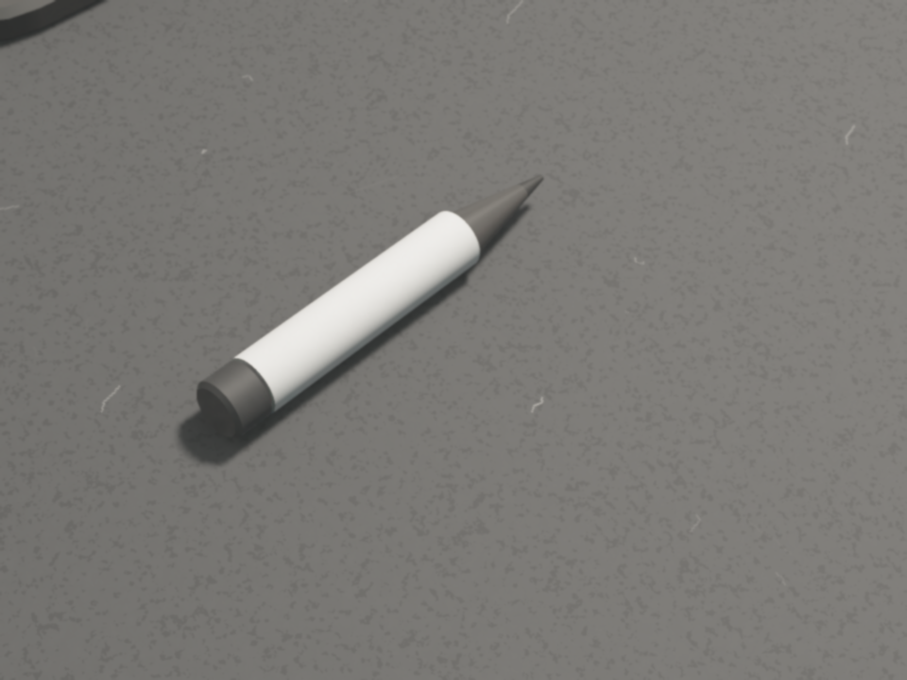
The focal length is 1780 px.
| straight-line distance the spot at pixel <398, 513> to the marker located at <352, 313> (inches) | 1.7 |
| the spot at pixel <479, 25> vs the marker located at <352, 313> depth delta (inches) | 3.2 |
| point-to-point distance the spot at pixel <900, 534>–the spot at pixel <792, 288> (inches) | 2.6 |
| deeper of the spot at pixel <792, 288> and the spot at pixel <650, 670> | spot at pixel <792, 288> |
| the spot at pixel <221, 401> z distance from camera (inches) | 13.7 |
